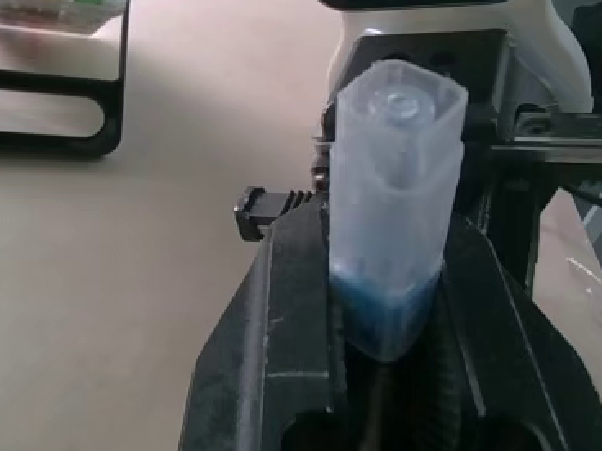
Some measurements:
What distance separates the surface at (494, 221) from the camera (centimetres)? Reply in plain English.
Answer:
The surface at (494, 221) has a depth from the camera of 13.0 cm.
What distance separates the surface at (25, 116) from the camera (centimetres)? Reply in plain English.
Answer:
The surface at (25, 116) has a depth from the camera of 32.2 cm.
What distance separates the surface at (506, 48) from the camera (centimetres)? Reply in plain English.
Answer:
The surface at (506, 48) has a depth from the camera of 13.8 cm.
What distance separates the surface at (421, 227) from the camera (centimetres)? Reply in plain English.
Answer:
The surface at (421, 227) has a depth from the camera of 6.4 cm.
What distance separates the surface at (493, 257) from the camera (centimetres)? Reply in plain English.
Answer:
The surface at (493, 257) has a depth from the camera of 7.4 cm.
